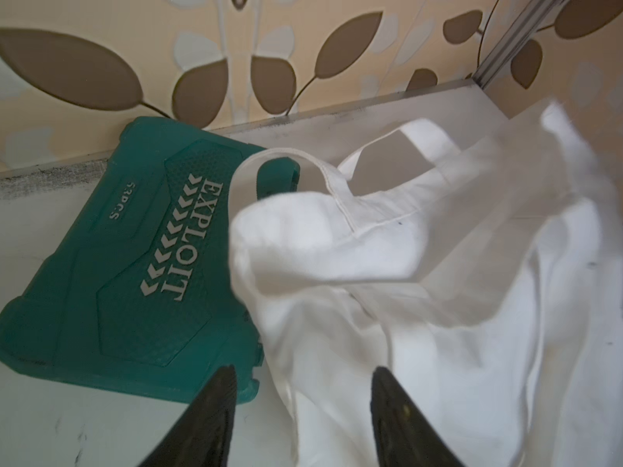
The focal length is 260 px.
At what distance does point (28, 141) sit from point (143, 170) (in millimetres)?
150

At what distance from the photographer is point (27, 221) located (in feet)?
0.837

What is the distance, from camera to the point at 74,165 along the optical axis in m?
0.290

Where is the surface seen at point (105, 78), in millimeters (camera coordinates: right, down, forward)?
(-215, -152, 264)

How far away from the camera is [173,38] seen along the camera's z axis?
0.875 ft

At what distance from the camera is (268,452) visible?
22.6 cm

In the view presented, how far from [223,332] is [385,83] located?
0.485 metres

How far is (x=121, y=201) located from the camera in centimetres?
23.1

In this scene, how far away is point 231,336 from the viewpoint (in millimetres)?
208

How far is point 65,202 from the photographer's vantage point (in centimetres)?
27.2

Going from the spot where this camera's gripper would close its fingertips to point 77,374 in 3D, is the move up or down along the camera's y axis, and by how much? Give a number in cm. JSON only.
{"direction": "down", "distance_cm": 4.2}

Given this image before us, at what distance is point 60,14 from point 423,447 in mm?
359

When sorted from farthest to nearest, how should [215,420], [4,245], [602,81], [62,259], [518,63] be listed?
1. [518,63]
2. [602,81]
3. [4,245]
4. [62,259]
5. [215,420]

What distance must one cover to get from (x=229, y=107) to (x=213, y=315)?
0.278m

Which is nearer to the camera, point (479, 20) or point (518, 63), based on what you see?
point (479, 20)

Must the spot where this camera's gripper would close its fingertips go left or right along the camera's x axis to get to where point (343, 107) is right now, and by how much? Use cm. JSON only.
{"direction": "right", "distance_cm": 5.8}

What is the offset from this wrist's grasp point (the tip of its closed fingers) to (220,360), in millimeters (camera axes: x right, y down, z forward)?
(-68, 41, 104)

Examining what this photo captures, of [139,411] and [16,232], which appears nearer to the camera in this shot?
[139,411]

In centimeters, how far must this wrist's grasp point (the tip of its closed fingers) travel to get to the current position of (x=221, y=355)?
13.1

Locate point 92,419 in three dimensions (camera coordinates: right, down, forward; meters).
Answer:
(-0.178, 0.142, 0.206)

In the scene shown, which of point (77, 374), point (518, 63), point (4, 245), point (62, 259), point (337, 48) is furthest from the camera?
point (518, 63)

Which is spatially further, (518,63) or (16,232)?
(518,63)

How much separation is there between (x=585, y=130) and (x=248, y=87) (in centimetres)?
65.0

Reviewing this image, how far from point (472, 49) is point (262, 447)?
2.357 feet

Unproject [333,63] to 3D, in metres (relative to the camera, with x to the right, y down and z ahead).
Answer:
(0.033, -0.241, 0.395)

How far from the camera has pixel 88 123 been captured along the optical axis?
288 millimetres

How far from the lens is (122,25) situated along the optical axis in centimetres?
23.8
